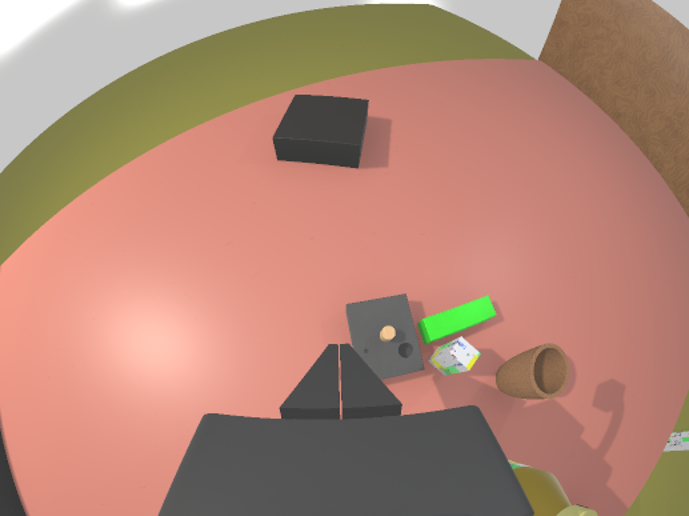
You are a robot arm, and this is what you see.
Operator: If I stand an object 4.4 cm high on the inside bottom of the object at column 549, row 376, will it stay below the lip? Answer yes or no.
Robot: Yes.
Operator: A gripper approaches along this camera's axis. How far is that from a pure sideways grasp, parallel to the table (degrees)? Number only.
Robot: 64
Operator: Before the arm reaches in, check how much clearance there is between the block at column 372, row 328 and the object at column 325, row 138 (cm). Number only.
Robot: 18.3
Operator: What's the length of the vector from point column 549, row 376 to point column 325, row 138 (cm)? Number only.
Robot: 36.1
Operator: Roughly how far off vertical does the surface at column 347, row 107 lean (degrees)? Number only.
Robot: 90
